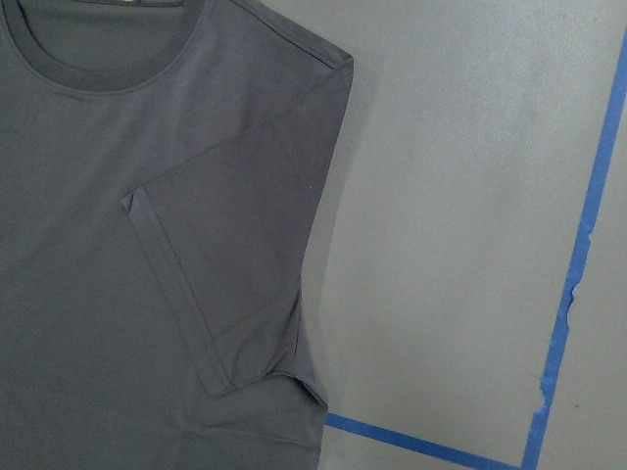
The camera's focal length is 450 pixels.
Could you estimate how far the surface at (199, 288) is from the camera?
354 millimeters
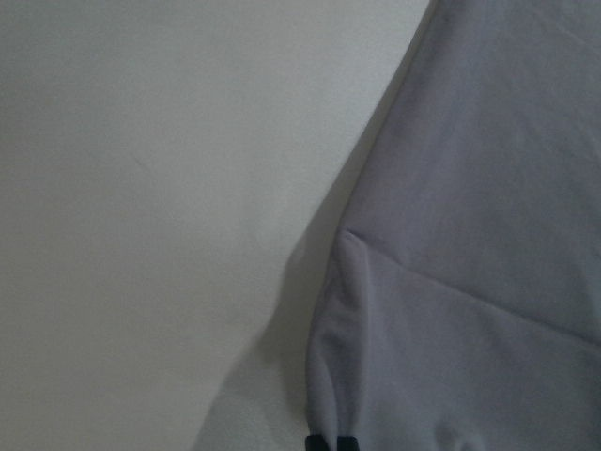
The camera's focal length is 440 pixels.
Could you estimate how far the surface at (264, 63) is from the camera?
209 millimeters
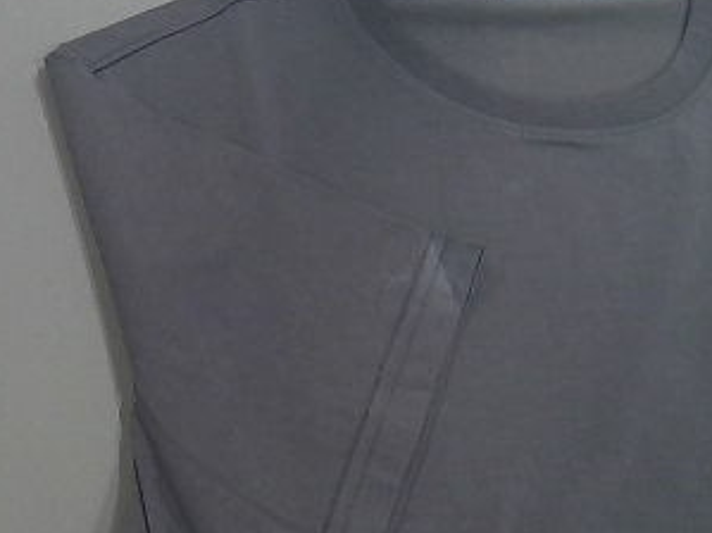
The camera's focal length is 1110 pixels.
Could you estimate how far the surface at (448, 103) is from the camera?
511 millimeters
